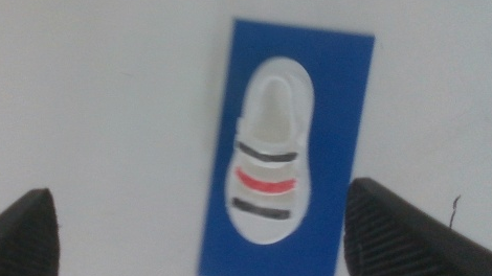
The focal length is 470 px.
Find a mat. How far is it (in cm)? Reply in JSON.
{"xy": [336, 112], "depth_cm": 32.8}
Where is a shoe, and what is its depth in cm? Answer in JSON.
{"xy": [270, 154], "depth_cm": 31.6}
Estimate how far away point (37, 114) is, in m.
0.408
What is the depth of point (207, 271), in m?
0.351
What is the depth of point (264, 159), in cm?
31.8
